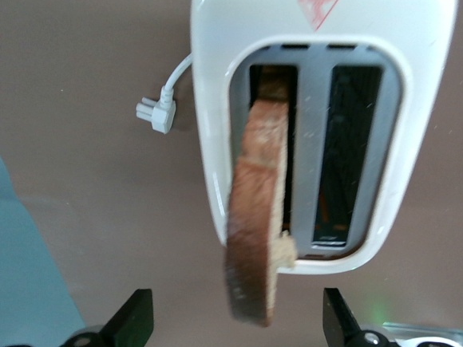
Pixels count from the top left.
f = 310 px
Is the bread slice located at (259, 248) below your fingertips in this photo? No.
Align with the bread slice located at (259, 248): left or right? Right, judging by the image.
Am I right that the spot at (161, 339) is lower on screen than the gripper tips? Yes.
